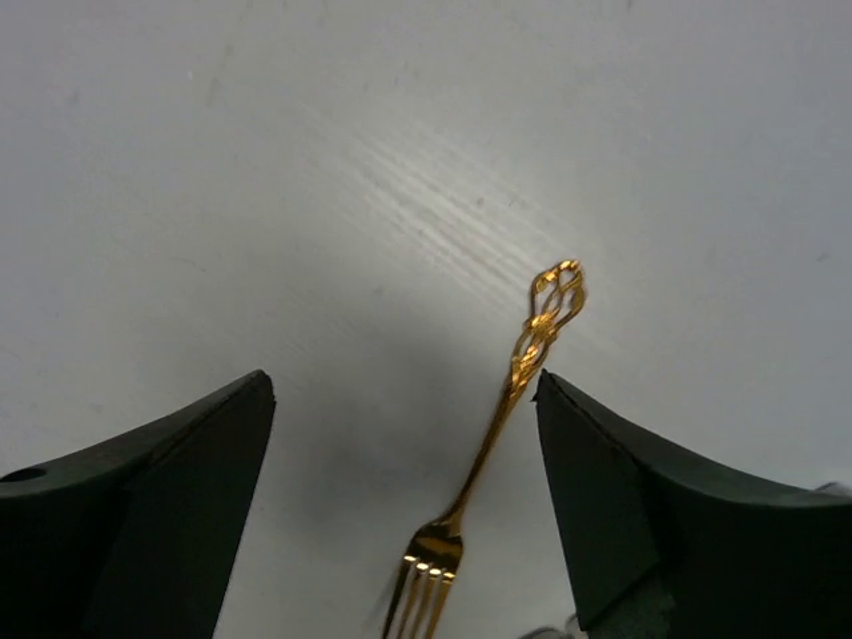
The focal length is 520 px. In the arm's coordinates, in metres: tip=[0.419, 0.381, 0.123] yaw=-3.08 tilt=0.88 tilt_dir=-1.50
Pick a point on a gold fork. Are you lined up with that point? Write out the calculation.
Gold fork: pixel (430, 562)
Spot straight below the gripper: (416, 360)
Error right in the image ≈ 0.008 m
Error up in the image ≈ -0.099 m
Image right, in the arm's axes = (cos(yaw), sin(yaw)) = (cos(-3.08), sin(-3.08)) = (-0.998, -0.062)
Image up, in the arm's axes = (-sin(yaw), cos(yaw)) = (0.062, -0.998)
Move = error right × image right + error up × image up = 0.008 × (-0.998, -0.062) + (-0.099) × (0.062, -0.998) = (-0.014, 0.098) m
Goal = tip + move = (0.419, 0.381) + (-0.014, 0.098) = (0.405, 0.479) m
Length of the move = √((-0.014)² + 0.098²) = 0.099 m
Lined up (within 0.02 m)? 0.099 ≥ 0.02, so no
